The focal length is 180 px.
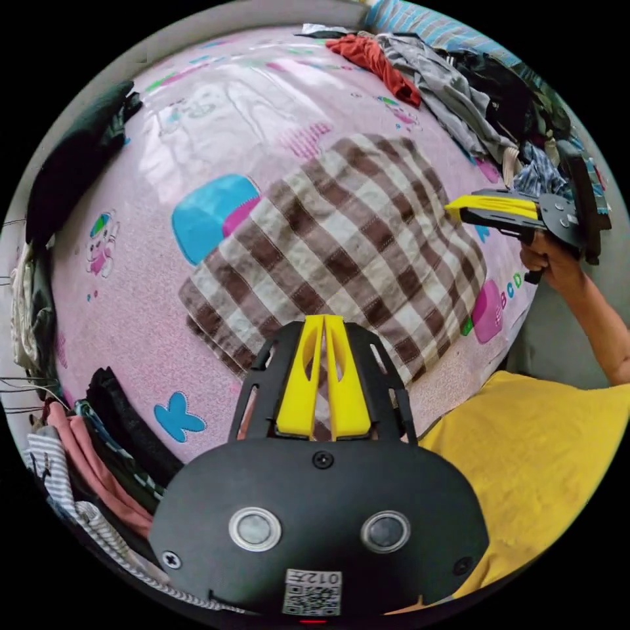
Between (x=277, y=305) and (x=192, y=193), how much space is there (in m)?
0.25

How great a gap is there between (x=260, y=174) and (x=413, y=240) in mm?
259

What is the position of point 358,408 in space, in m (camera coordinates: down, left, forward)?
(0.035, -0.017, 0.068)

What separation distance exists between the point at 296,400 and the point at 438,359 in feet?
0.99

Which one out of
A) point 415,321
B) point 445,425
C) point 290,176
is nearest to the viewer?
point 290,176

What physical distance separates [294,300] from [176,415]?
0.29m

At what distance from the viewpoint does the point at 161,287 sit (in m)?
0.23

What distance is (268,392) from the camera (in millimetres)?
73

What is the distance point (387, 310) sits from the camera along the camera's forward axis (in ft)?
0.77

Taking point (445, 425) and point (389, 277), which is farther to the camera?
point (445, 425)

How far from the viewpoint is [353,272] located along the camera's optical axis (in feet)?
0.71

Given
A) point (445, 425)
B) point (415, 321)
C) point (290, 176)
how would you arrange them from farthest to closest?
1. point (445, 425)
2. point (415, 321)
3. point (290, 176)

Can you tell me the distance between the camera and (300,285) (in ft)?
0.71

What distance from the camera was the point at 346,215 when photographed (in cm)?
20.5

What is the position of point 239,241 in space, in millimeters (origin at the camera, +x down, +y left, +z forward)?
(-97, 94, 202)

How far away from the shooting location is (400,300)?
23.6 centimetres

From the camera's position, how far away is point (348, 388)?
3.01 inches

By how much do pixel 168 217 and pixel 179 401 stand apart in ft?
1.01

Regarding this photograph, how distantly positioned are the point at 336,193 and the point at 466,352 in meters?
0.39

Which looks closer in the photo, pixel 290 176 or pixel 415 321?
pixel 290 176

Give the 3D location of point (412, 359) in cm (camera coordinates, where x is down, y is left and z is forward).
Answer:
(5.8, -14.6, 25.5)

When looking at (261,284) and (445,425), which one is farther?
(445,425)

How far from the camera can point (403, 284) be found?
8.96 inches
